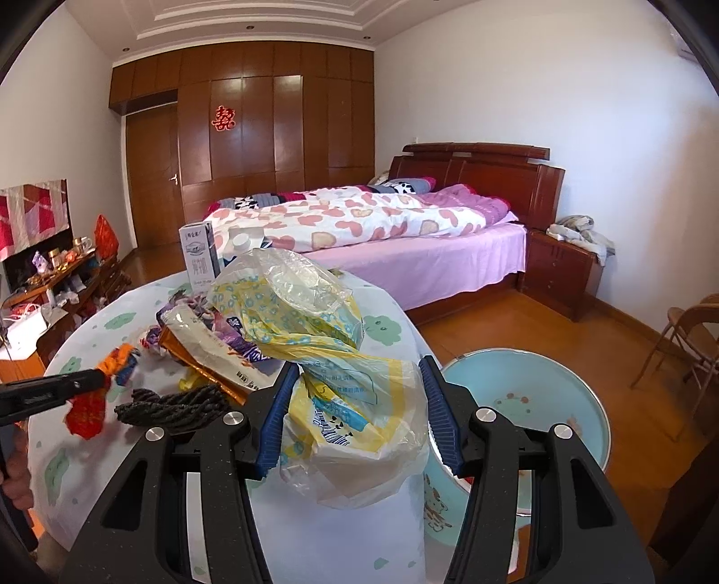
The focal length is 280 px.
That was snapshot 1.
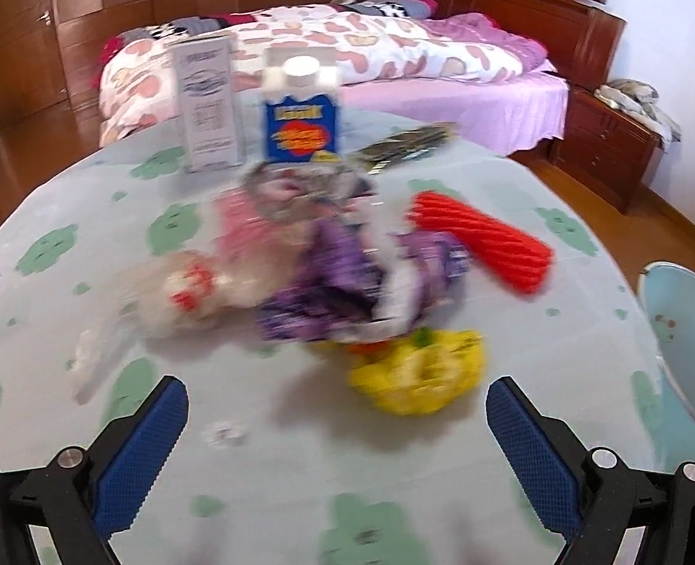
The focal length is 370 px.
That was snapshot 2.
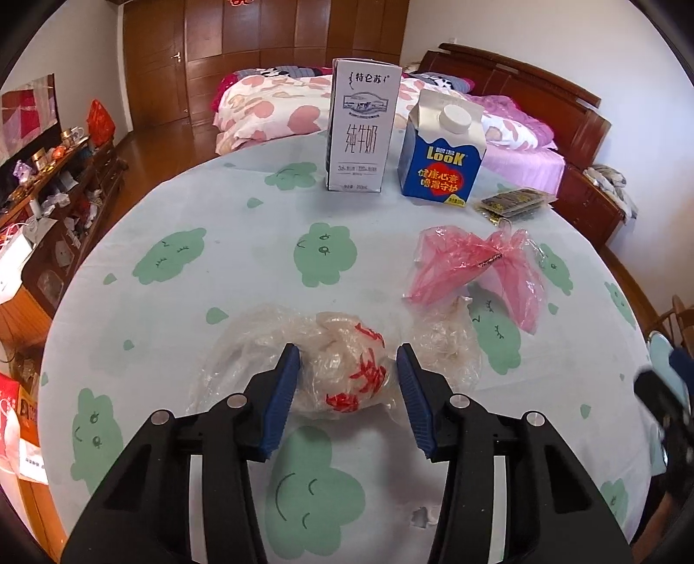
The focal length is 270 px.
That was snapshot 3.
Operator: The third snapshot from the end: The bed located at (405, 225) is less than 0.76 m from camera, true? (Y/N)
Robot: N
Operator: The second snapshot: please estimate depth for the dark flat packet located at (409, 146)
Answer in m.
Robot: 0.35
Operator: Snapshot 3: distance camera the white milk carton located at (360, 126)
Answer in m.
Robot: 0.20
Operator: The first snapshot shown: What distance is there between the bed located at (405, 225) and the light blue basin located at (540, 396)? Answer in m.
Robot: 1.11
